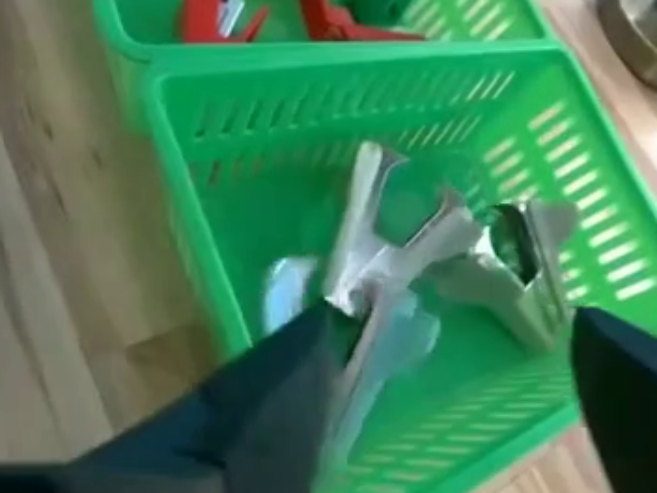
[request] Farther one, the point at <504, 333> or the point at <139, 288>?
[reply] point at <504, 333>
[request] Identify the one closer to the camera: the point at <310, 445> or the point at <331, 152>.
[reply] point at <310, 445>
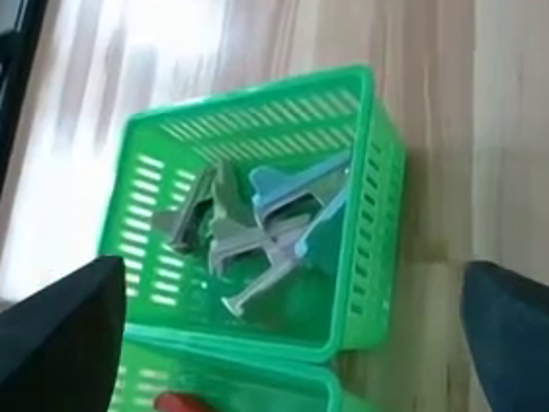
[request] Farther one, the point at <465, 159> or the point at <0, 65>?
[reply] point at <0, 65>
